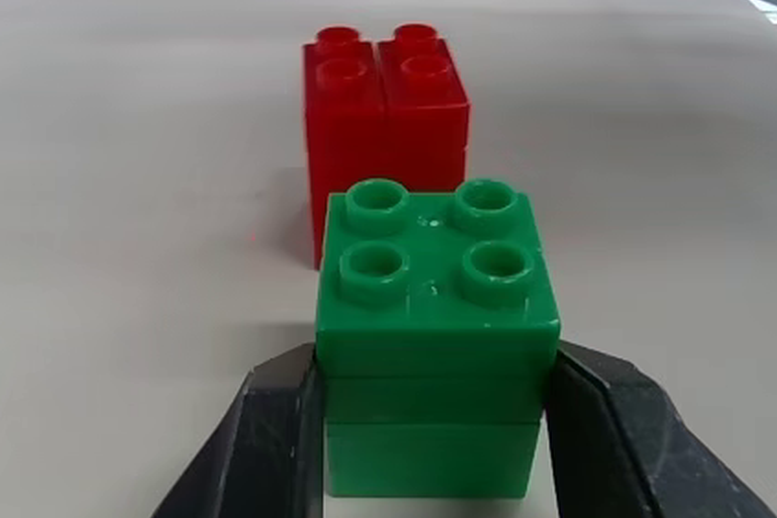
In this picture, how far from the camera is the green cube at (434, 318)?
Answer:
approx. 9.4 centimeters
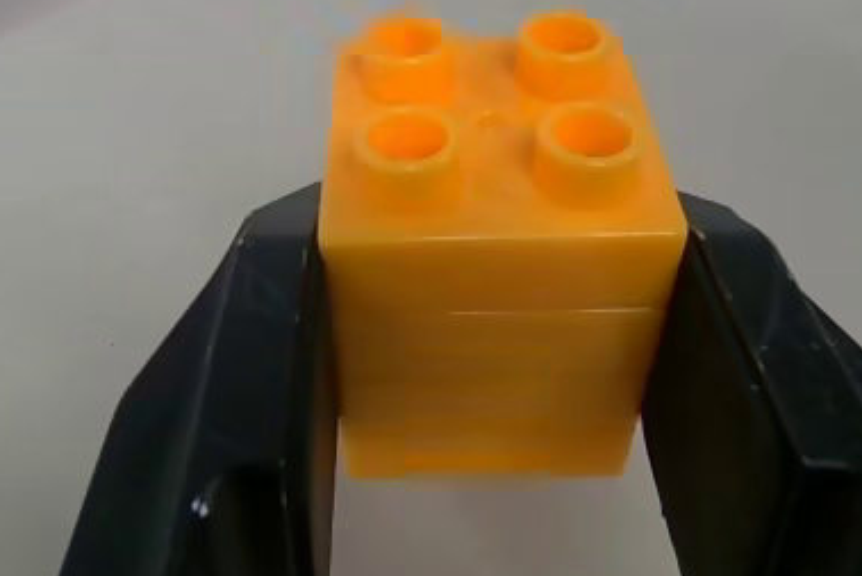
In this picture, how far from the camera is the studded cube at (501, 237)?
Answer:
approx. 7.5 centimeters
